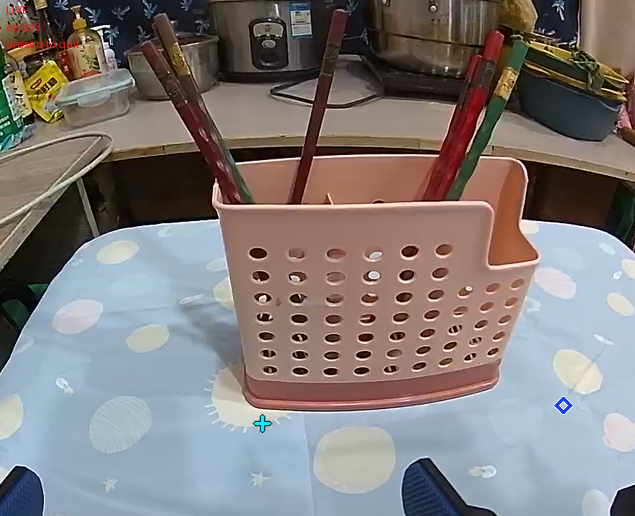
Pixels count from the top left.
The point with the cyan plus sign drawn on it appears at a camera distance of 10.6 inches.
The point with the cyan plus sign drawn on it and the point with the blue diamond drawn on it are 8.8 inches apart.
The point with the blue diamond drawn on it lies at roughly 11.0 inches from the camera.
